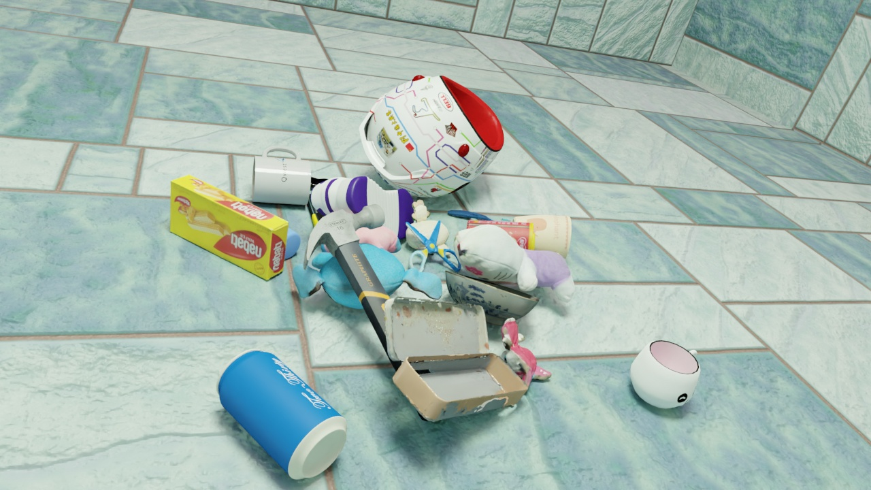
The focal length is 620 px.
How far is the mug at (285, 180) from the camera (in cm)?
115.2
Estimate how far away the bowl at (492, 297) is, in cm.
95.6
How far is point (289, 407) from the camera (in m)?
0.645
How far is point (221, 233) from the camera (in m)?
0.945
